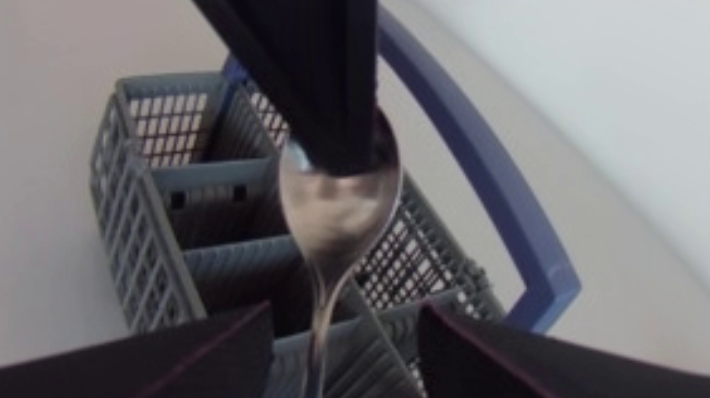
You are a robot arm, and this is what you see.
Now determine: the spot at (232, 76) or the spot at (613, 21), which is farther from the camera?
spot at (613, 21)
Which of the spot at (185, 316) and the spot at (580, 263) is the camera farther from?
spot at (580, 263)
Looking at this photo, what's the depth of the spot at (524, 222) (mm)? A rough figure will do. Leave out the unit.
175
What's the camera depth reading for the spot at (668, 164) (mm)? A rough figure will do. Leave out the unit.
662
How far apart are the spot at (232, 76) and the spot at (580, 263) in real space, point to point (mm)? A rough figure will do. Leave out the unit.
410
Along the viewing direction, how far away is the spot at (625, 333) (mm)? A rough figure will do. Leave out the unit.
509
